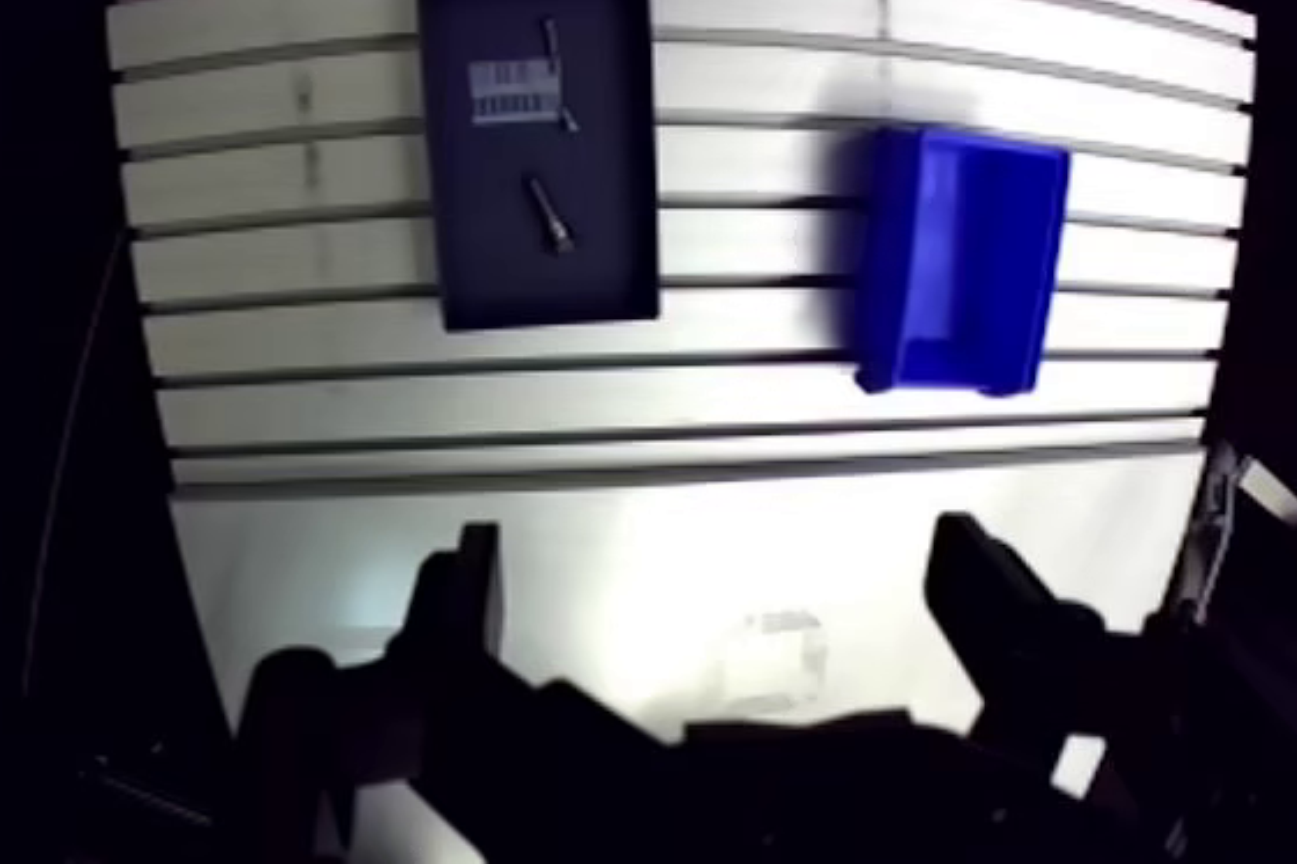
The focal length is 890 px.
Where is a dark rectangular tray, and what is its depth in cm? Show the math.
Position in the image: (510, 274)
Opposite edges: (428, 163), (655, 152)
Span in pixels = √((655 − 428)² + (163 − 152)²) = 227 px
Real span ≈ 12.8 cm
Depth = focal length × real span / span in pixels = 890 × 12.8 / 227 = 50.2 cm
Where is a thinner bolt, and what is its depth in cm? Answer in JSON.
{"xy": [554, 40], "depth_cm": 46.4}
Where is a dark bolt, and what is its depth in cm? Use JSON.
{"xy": [550, 211], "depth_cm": 49.5}
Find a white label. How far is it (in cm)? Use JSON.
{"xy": [510, 91], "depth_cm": 47.4}
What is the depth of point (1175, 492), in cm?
60.2
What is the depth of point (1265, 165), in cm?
132.2
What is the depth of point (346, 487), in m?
0.569
